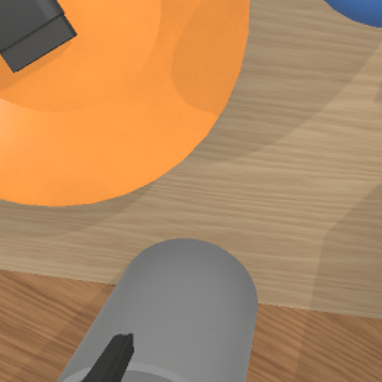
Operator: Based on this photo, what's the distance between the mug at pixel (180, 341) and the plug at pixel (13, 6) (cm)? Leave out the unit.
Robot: 14.0
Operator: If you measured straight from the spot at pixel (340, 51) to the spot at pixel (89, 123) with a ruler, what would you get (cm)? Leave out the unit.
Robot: 10.8
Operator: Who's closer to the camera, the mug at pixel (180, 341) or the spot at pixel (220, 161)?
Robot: mug at pixel (180, 341)
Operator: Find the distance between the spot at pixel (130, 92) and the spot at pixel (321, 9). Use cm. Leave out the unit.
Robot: 8.5
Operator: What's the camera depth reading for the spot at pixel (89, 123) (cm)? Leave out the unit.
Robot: 26.5
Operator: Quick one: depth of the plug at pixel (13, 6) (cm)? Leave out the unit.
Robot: 24.5
